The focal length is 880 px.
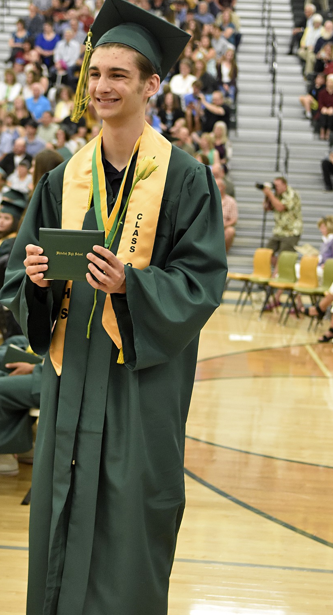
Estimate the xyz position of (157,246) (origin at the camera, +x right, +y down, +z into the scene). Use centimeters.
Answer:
(-3, -17, 246)

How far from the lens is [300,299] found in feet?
37.8

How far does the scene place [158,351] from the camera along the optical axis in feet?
7.48

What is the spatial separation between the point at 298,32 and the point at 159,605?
59.5ft

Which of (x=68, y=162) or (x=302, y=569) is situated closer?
(x=68, y=162)

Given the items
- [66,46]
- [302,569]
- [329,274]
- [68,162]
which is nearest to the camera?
[68,162]

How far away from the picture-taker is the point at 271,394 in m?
7.16

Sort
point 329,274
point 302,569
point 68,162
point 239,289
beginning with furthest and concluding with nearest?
point 239,289 > point 329,274 > point 302,569 > point 68,162

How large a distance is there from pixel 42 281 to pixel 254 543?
2.25 meters

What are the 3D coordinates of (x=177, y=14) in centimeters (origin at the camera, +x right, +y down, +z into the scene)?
(22, -624, 1878)

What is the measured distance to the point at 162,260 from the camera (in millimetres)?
2462

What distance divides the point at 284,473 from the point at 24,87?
42.3 ft

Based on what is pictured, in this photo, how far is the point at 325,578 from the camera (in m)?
3.75

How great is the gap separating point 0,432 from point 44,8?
17.2 metres

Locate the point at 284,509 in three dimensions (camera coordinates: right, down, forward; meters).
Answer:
(0.62, 1.05, 4.59)

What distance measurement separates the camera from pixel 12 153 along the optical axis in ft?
47.4

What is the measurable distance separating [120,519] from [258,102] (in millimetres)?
16161

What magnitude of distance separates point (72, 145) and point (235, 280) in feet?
10.9

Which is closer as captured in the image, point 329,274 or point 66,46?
point 329,274

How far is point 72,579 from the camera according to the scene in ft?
7.69

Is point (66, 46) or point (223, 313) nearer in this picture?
point (223, 313)

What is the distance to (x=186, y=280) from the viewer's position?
7.68ft

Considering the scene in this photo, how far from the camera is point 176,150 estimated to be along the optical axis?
2.53m
